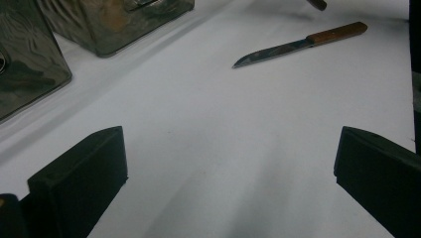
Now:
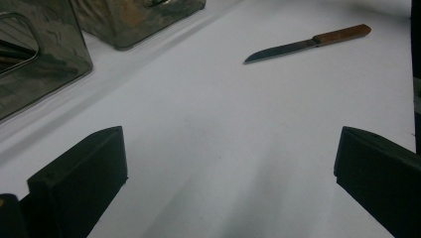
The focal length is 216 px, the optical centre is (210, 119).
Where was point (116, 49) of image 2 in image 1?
[98, 56]
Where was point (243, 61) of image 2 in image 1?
[233, 65]
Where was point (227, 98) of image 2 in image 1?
[216, 106]
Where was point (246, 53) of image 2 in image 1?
[236, 56]
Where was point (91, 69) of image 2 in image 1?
[70, 79]
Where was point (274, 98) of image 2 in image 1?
[265, 104]
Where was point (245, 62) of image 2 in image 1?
[235, 66]
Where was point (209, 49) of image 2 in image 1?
[197, 52]
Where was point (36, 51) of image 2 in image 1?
[3, 62]
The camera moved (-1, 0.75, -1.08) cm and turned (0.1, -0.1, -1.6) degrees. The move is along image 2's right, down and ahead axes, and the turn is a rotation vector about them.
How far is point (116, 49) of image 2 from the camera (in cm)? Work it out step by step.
In image 1: (98, 56)
Lens distortion: small
Corrected for the turn = (98, 56) rotated by (-0.1, 0.1, 1.6) degrees = (100, 53)
Disparity in x = 100 - 116 = -16 px
Pixels from centre = 100 - 210 = -110 px
Depth = (focal length * move right - pixels from centre * move ahead) / disparity = (216 * (-1) - (-110) * (-1.08)) / (-16) = (-216 - 118.8) / (-16) = -334.8 / (-16) = 20.9 cm
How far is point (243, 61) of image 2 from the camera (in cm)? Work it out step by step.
In image 1: (233, 65)
Lens distortion: small
Corrected for the turn = (233, 65) rotated by (-0.1, 0.1, 1.6) degrees = (235, 66)
Disparity in x = 235 - 243 = -8 px, too small to triangulate
Depth ≈ 22.5 cm
